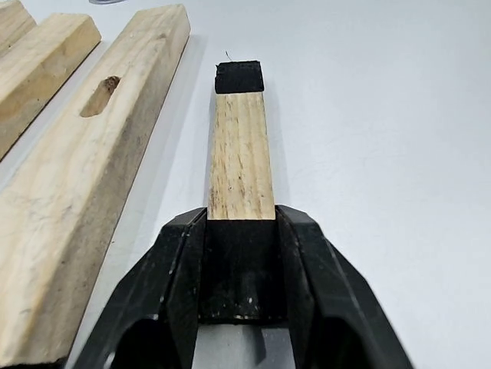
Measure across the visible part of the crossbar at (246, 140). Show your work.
True size: about 2.7 cm
Endpoints: (213, 140), (267, 140)
Size in the image = 267 - 213 = 54 px
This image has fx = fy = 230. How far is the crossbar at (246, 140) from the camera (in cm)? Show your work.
Distance = focal length * true size / size in the image = 230 * 2.7 / 54 = 11.5 cm
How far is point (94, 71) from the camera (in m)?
0.140
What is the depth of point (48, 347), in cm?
7.0
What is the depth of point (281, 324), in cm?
8.4
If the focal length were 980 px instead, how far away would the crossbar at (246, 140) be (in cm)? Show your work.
Distance = focal length * true size / size in the image = 980 * 2.7 / 54 = 49.0 cm
